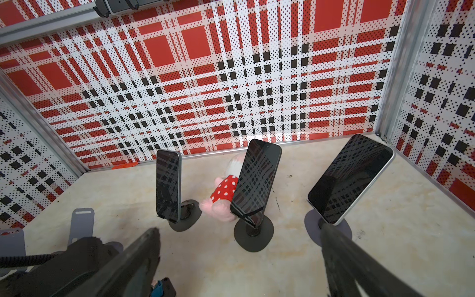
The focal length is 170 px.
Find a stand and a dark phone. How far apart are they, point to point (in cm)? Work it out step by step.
Stand: pixel (253, 239), depth ≈ 34.4 cm
Dark phone: pixel (169, 158), depth ≈ 35.7 cm
Gap across the image ≈ 23.9 cm
Depth gap = 35.7 - 34.4 = 1.3 cm
Straight-line distance = √(gap across the image² + depth gap²) = √(23.9² + 1.3²) = 23.9 cm
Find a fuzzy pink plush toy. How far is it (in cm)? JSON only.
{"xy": [215, 205], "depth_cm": 33.5}
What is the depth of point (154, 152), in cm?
70.8
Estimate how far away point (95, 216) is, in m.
0.48
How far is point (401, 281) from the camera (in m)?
0.06
